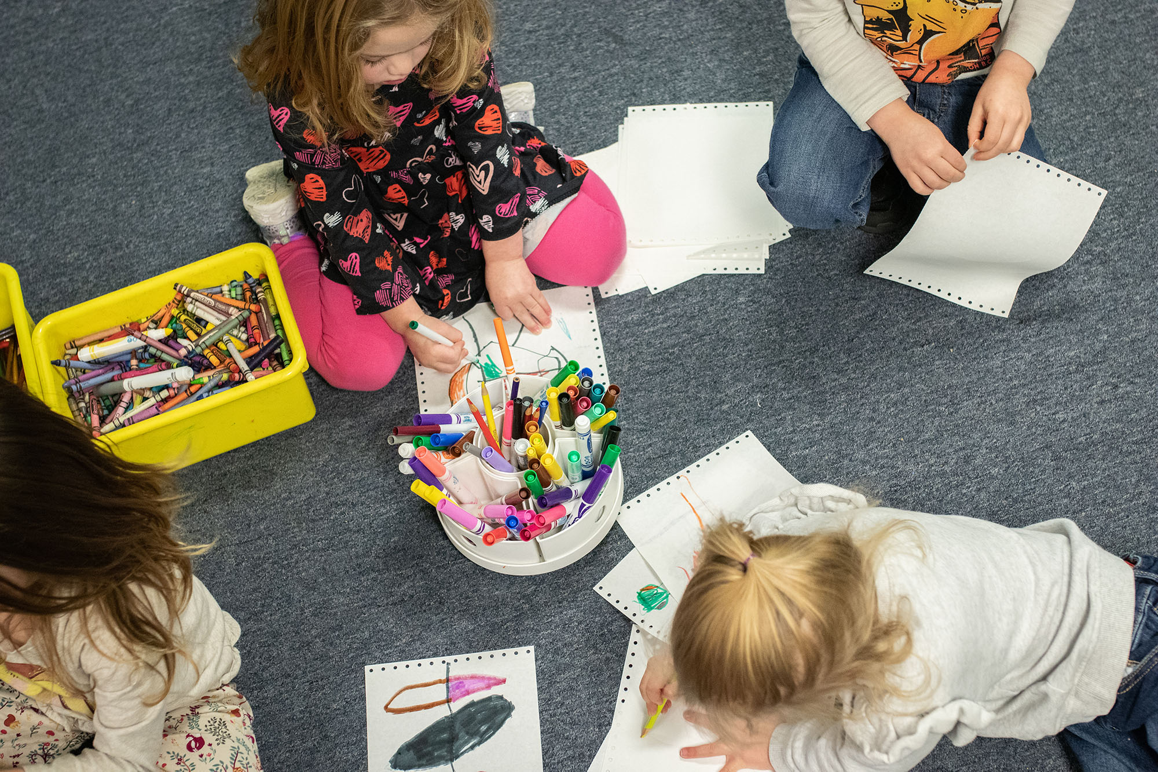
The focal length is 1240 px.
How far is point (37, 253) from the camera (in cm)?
175.1
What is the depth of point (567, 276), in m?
1.636
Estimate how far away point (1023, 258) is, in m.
1.573
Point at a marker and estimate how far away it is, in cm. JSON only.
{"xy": [504, 351], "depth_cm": 143.7}
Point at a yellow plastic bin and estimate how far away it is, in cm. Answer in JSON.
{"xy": [206, 413], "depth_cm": 149.3}
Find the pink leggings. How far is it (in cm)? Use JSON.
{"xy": [370, 334], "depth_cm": 158.1}
